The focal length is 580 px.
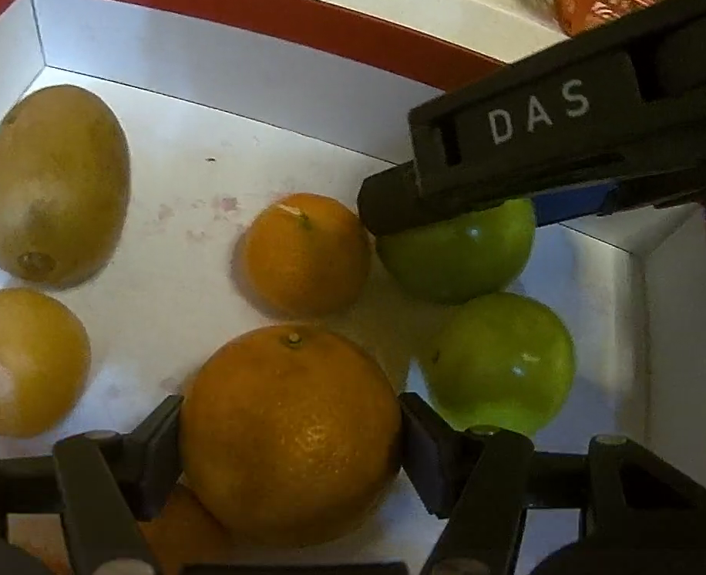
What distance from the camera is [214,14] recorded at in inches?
7.46

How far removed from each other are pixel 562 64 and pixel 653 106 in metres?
0.02

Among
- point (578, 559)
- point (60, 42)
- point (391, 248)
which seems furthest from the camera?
point (60, 42)

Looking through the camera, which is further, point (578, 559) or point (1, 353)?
point (1, 353)

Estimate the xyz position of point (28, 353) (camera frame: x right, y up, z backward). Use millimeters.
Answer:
(-84, -18, -133)

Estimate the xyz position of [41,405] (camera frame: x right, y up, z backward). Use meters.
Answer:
(-0.082, -0.032, -0.136)

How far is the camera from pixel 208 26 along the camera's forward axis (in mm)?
195

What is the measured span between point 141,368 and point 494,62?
0.16 metres

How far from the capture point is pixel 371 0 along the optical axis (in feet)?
1.32

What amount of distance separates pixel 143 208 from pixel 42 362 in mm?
83

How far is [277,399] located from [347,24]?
133mm

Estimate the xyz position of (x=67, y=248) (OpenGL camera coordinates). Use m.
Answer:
(-0.085, 0.011, -0.156)

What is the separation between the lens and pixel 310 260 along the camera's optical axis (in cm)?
17.6

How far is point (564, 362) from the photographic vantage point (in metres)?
0.17

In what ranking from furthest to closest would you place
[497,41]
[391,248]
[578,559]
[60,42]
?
[497,41], [60,42], [391,248], [578,559]

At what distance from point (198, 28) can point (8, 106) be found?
91mm

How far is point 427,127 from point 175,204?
12.3cm

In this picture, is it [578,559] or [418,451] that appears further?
[418,451]

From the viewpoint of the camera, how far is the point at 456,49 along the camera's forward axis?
186 mm

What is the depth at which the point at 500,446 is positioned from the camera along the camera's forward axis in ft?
0.32

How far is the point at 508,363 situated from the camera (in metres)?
0.16

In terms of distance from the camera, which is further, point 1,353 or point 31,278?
point 31,278

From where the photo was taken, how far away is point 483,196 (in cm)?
11.9
